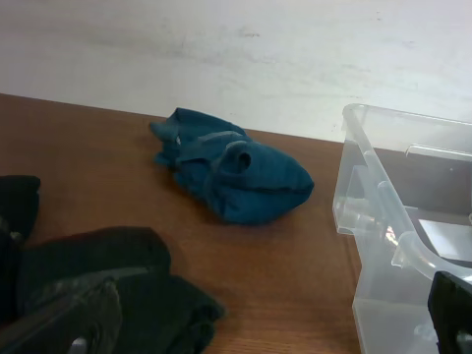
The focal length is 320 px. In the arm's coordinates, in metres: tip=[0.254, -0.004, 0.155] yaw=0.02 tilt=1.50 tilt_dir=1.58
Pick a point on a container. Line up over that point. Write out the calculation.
Container: at (410, 152)
Going straight down, the gripper lands: below the image
Error right in the image ≈ 0.188 m
Error up in the image ≈ 0.311 m
Image right, in the arm's axes = (cos(yaw), sin(yaw)) = (cos(0.02), sin(0.02)) = (1.000, 0.020)
Image up, in the arm's axes = (-sin(yaw), cos(yaw)) = (-0.020, 1.000)
Move = error right × image right + error up × image up = 0.188 × (1.000, 0.020) + 0.311 × (-0.020, 1.000) = (0.182, 0.315) m
Goal = tip + move = (0.254, -0.004) + (0.182, 0.315) = (0.436, 0.311) m
Length of the move = √(0.182² + 0.315²) = 0.364 m
Lined up to begin with (within 0.02 m)? 0.364 ≥ 0.02, so no
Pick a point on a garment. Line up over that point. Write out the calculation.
Garment: at (247, 178)
Going straight down, the gripper lands: below the image
Error right in the image ≈ -0.017 m
Error up in the image ≈ 0.243 m
Image right, in the arm's axes = (cos(yaw), sin(yaw)) = (cos(0.02), sin(0.02)) = (1.000, 0.020)
Image up, in the arm's axes = (-sin(yaw), cos(yaw)) = (-0.020, 1.000)
Move = error right × image right + error up × image up = -0.017 × (1.000, 0.020) + 0.243 × (-0.020, 1.000) = (-0.022, 0.243) m
Goal = tip + move = (0.254, -0.004) + (-0.022, 0.243) = (0.232, 0.239) m
Length of the move = √((-0.022)² + 0.243²) = 0.244 m
Lined up to begin with (within 0.02 m)? 0.244 ≥ 0.02, so no
